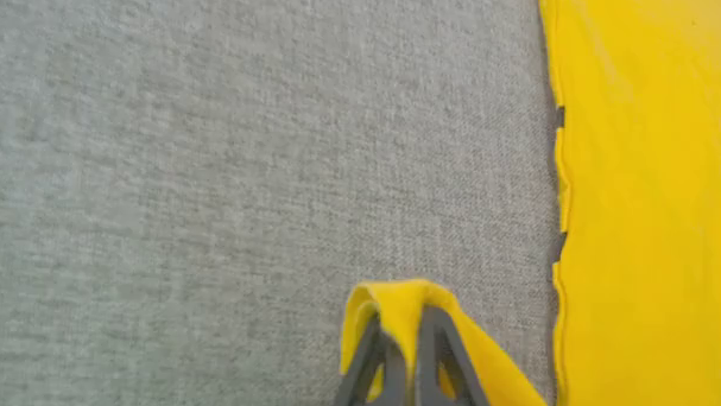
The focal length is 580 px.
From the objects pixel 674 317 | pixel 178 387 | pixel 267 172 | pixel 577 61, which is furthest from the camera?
pixel 577 61

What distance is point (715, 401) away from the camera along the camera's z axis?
148 mm

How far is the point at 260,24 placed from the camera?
14.4 centimetres

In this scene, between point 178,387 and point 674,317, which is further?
point 674,317

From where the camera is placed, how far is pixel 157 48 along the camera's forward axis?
0.425 ft

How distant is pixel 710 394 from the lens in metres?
0.15

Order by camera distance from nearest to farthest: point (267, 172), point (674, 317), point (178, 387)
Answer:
point (178, 387) < point (267, 172) < point (674, 317)

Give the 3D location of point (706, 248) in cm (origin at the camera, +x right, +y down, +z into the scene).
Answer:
(11.1, 1.4, 17.6)

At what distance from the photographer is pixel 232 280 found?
11.6 centimetres

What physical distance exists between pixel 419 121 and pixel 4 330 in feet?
0.32

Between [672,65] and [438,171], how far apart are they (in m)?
0.13

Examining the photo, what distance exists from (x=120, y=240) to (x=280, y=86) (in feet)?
0.16

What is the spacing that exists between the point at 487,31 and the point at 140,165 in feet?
0.37

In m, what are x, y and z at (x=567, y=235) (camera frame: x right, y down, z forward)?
(0.057, 0.009, 0.155)

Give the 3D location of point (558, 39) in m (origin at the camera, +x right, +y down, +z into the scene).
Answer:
(0.065, -0.054, 0.189)

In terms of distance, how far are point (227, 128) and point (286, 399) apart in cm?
5.7

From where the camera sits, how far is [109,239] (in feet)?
0.36

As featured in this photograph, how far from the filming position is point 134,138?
0.12 meters

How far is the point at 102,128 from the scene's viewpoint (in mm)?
118

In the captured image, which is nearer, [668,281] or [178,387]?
[178,387]

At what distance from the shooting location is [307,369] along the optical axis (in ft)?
0.38

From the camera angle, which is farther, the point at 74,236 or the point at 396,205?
the point at 396,205

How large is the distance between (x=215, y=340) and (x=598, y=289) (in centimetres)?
9.9
